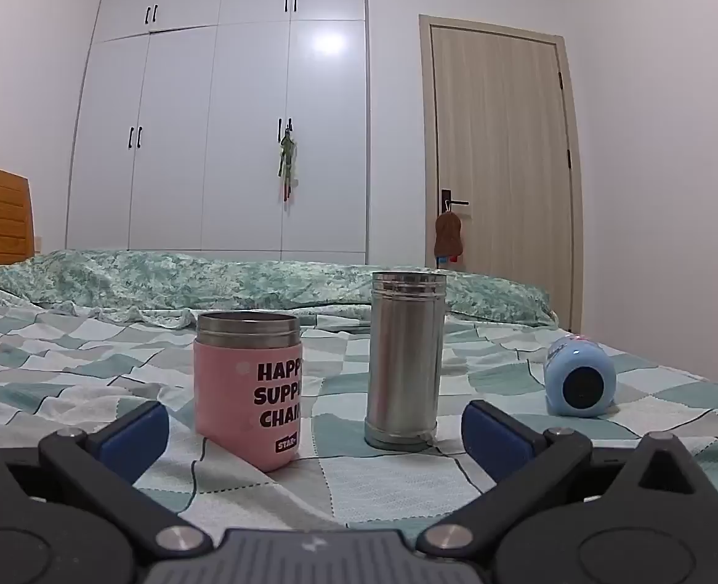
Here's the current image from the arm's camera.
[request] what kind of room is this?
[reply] It looks like a bedroom.
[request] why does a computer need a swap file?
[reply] It lets the OS move memory pages to disk when RAM runs low.
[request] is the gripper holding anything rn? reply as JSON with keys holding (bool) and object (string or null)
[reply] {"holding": false, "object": null}
[request] What depth would a depth sensor at the camera report for the tall steel cup at [405, 352]?
[reply] about 0.4m
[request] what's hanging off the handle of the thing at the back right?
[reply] a brown fabric-looking item
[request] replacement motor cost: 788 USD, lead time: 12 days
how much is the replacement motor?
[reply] 788 USD
